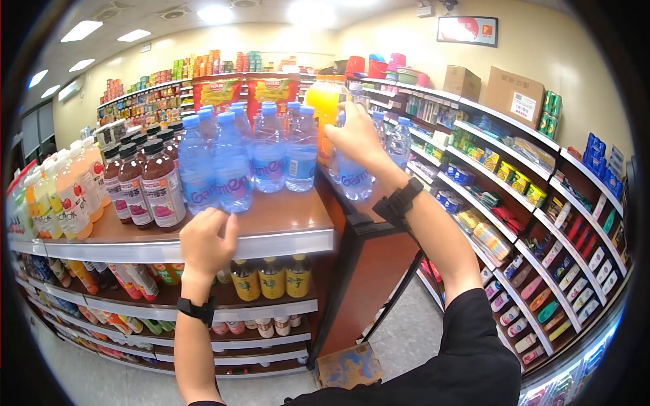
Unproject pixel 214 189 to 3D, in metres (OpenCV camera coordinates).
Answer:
(-0.206, -0.036, 0.359)

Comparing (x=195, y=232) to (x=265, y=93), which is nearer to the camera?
(x=195, y=232)

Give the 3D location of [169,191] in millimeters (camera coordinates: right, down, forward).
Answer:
(-266, -29, 290)

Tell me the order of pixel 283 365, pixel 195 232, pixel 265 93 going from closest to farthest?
pixel 195 232 → pixel 265 93 → pixel 283 365

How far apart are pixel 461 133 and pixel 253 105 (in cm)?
163.2

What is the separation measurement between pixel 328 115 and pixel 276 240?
1.247ft

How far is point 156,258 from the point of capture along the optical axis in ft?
0.959

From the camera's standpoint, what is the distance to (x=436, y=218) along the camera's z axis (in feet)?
0.884

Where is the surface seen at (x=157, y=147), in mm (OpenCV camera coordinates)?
(-284, -104, 262)

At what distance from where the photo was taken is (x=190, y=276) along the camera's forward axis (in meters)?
0.270

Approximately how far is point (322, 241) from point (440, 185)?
178.7 centimetres

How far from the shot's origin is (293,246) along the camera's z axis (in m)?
0.375

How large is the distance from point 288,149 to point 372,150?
0.210 m

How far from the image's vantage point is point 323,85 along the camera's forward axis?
23.70 inches

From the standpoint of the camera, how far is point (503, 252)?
1071 millimetres

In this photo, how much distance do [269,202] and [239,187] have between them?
134 millimetres

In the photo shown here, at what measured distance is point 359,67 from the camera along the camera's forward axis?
281.2 centimetres

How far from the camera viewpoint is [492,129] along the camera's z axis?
3.961 feet

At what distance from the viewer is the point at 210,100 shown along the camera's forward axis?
0.576 meters

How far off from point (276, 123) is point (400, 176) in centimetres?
28.6

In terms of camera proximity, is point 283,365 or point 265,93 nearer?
point 265,93

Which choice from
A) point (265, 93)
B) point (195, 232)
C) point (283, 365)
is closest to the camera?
point (195, 232)
